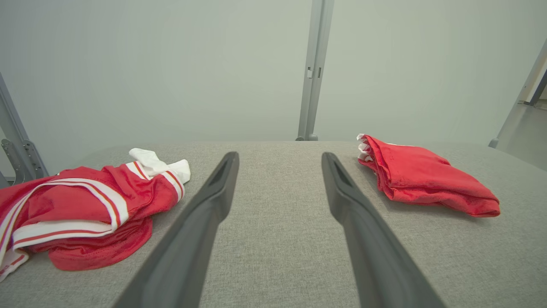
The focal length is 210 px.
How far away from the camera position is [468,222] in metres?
0.281

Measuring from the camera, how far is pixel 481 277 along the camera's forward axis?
8.44 inches

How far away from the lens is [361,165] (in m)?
0.394

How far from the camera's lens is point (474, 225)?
277 mm

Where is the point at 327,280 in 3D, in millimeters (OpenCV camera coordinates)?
(54, 133, 207)

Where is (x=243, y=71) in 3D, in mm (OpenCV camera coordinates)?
(-101, -256, 699)

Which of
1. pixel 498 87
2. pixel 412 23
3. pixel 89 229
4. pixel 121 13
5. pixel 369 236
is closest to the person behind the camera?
pixel 369 236

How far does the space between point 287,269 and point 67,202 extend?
9.35 inches

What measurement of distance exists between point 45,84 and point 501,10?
1.605m

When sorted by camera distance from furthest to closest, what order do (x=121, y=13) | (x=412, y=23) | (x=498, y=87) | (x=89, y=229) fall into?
(x=498, y=87)
(x=412, y=23)
(x=121, y=13)
(x=89, y=229)

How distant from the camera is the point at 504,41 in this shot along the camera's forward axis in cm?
76.6

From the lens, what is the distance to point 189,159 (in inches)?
15.24

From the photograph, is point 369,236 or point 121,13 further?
point 121,13

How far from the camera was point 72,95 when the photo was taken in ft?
2.140

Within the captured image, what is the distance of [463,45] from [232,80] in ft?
2.853

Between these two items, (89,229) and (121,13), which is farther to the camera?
(121,13)

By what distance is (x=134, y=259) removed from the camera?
21.3cm

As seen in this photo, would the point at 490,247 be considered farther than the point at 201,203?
Yes

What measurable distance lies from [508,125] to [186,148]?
140.8 centimetres

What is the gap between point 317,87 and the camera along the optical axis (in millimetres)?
766

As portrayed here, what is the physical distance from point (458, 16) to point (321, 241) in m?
0.958

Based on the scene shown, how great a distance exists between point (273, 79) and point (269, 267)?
0.625m

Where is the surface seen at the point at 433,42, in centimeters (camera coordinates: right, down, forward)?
(58.3, -38.5, 74.3)
